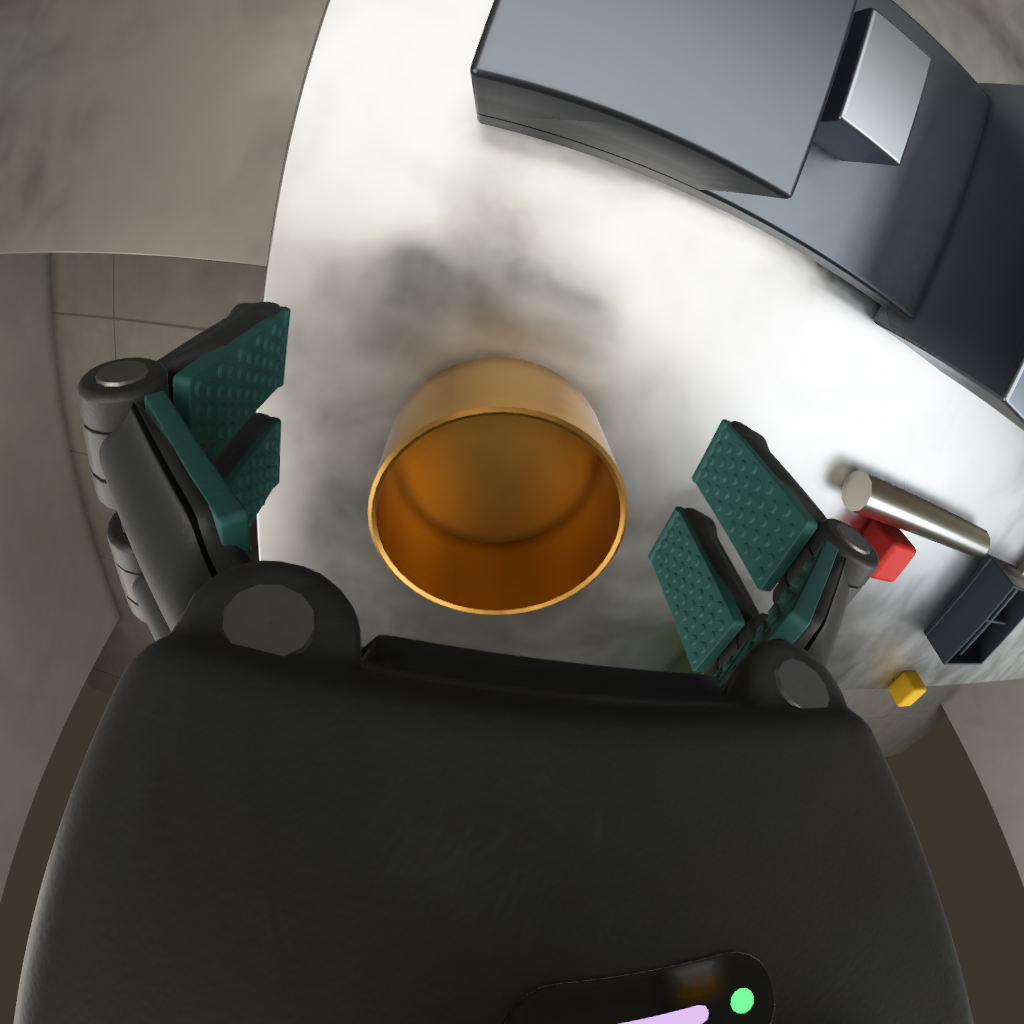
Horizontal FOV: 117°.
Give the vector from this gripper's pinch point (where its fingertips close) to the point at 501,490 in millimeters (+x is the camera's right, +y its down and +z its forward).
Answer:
(0, 7, 109)

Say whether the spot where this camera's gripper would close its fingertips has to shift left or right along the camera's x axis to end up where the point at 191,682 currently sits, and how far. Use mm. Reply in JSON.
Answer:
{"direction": "left", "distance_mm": 18}

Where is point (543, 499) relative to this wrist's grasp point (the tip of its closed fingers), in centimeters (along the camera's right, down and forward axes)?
(2.0, 1.1, 11.3)

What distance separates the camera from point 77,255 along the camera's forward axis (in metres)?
0.804

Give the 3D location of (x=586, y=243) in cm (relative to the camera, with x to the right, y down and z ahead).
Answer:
(2.9, -10.4, 17.3)

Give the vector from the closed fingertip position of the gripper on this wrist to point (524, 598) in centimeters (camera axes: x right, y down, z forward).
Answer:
(1.0, 5.6, 9.4)

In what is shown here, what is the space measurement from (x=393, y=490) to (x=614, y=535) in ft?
0.324

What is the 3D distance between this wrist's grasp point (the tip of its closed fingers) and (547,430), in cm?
9.5

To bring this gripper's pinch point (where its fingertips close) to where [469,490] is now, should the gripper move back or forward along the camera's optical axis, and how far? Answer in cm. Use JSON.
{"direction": "forward", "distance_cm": 10.8}

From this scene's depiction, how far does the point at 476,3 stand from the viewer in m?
0.113

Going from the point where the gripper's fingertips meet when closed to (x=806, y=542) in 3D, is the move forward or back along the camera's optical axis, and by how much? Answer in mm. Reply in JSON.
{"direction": "back", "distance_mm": 36}

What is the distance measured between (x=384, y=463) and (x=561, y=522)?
0.350ft

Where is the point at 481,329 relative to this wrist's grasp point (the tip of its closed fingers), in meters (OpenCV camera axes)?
(-0.008, -0.057, 0.065)

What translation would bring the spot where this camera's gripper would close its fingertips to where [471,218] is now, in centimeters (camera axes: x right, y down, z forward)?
(-1.1, -9.3, 3.8)

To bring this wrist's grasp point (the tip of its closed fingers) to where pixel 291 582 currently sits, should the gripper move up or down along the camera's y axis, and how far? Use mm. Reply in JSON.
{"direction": "down", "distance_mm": 23}

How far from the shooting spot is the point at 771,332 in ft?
0.640

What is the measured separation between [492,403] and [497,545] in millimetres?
105

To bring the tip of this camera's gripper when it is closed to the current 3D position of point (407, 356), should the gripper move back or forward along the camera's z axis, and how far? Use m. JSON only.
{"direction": "forward", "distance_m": 0.070}

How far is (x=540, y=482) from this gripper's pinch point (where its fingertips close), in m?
0.109

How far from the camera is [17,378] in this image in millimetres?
809
